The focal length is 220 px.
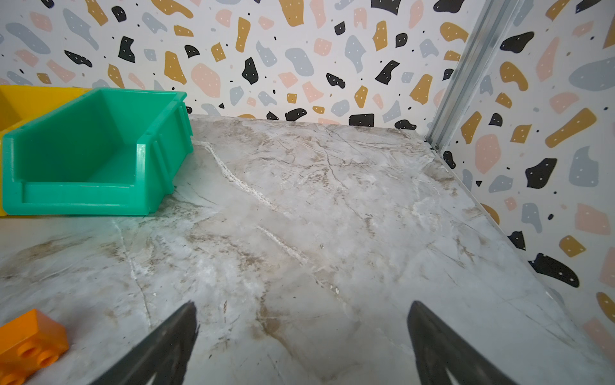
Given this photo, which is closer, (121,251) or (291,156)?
(121,251)

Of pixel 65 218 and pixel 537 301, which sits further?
pixel 65 218

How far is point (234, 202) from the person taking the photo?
0.272m

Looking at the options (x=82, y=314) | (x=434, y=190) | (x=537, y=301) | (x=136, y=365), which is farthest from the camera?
(x=434, y=190)

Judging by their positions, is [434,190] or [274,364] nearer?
[274,364]

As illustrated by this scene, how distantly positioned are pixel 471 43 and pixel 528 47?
10.3 centimetres

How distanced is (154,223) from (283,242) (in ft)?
0.481

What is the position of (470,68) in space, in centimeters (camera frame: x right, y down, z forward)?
(31.3, -21.4, 40.1)

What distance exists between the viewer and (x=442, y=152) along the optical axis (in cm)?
48.0

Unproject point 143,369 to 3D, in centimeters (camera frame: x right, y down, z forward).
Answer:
(-4.8, 5.0, 6.4)

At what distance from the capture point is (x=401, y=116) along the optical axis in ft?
1.606

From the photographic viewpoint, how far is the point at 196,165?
0.323 meters

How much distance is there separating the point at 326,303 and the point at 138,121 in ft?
1.169

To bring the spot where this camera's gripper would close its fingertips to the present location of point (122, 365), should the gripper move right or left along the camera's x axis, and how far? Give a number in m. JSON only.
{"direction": "left", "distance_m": 0.052}

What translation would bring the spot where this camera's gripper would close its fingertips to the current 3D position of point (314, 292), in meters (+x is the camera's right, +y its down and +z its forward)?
(0.010, 0.035, 0.102)

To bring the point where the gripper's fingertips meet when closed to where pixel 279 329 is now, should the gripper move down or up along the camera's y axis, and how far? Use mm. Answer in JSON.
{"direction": "down", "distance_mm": 53}

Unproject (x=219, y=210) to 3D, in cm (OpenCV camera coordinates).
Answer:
(-10.1, 2.1, 26.1)

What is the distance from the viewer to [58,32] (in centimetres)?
38.9

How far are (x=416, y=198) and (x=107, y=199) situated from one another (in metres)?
0.367

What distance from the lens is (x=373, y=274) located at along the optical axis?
0.702 ft

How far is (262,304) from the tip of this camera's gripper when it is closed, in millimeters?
105

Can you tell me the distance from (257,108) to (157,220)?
0.315 m

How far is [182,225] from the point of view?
0.789ft

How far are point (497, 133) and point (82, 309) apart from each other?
562mm

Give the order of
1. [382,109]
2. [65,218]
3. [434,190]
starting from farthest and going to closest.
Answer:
1. [382,109]
2. [434,190]
3. [65,218]

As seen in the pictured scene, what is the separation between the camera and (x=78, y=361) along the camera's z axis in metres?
0.149

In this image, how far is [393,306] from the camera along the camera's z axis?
19.2 cm
